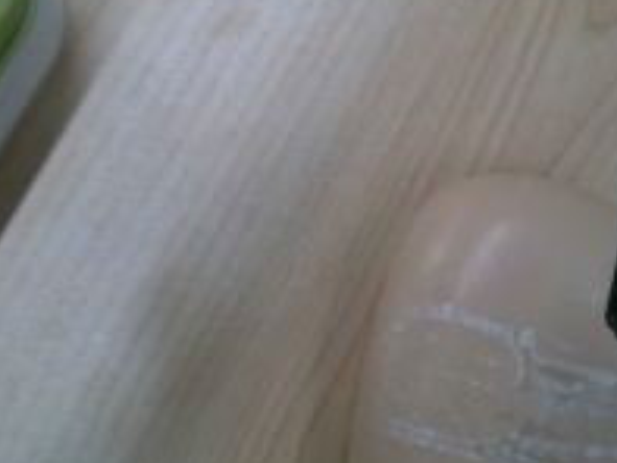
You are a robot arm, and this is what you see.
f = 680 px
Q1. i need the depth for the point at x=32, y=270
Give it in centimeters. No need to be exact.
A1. 16

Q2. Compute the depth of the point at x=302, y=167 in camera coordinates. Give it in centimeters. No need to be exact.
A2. 17

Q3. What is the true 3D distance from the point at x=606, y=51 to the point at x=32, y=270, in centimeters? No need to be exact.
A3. 15

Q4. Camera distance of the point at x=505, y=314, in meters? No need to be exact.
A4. 0.14

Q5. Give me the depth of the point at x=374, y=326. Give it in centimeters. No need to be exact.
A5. 15

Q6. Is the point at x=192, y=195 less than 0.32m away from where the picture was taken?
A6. yep

